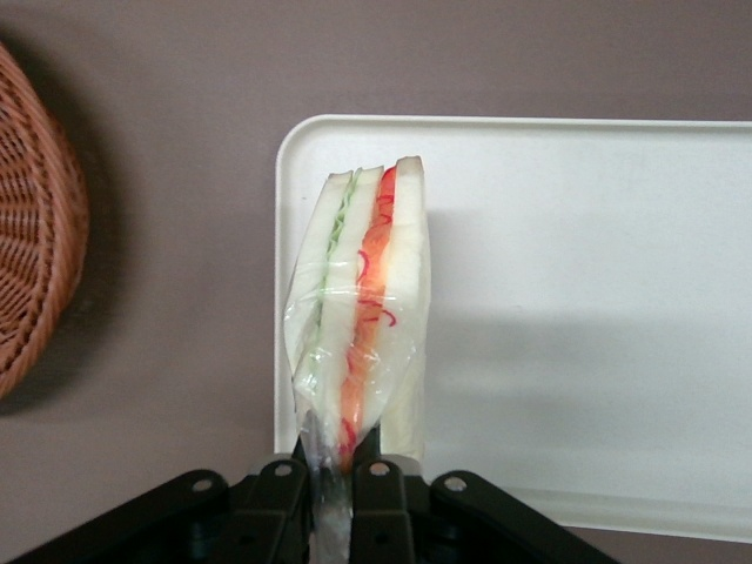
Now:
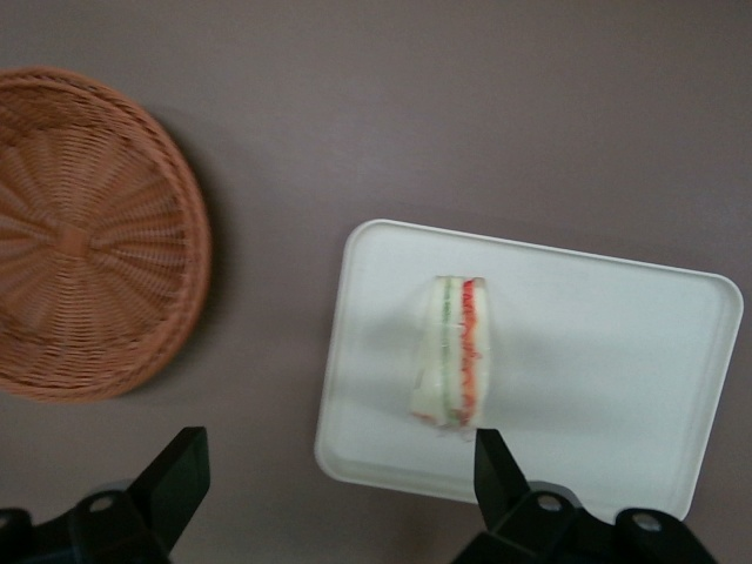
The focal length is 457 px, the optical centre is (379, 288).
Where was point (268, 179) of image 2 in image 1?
[160, 87]
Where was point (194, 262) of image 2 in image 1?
[46, 205]
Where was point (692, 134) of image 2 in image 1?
out of view
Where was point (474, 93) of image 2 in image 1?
out of view
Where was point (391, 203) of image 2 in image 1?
[335, 93]
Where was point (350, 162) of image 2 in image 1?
[268, 43]
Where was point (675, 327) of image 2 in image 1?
out of view
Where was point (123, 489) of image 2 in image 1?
on the gripper
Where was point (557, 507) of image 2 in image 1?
on the gripper
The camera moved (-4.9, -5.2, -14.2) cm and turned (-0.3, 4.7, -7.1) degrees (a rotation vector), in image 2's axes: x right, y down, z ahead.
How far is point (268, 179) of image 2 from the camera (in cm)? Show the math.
Match in image 1: (160, 87)
Lens distortion: small
Corrected for the turn = (160, 87) rotated by (0.3, -4.7, 7.1) degrees = (140, 47)
Disparity in y = 47 − 179 = -132 px
Pixels from centre = 47 − 288 = -241 px
Depth = (focal length × move down − pixels from centre × move ahead) ÷ disparity = (457 × (-5.2) − (-241) × (-14.2)) ÷ (-132) = (-2376.4 − 3422.2) ÷ (-132) = -5798.6 ÷ (-132) = 43.9 cm
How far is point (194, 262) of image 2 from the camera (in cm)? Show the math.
Match in image 1: (46, 205)
Lens distortion: small
Corrected for the turn = (46, 205) rotated by (0.3, -4.7, 7.1) degrees = (-1, 151)
Disparity in x = -1 − 194 = -195 px
Pixels from centre = -1 − 379 = -380 px
Depth = (focal length × move right − pixels from centre × move ahead) ÷ disparity = (457 × (-4.9) − (-380) × (-14.2)) ÷ (-195) = (-2239.3 − 5396) ÷ (-195) = -7635.3 ÷ (-195) = 39.2 cm
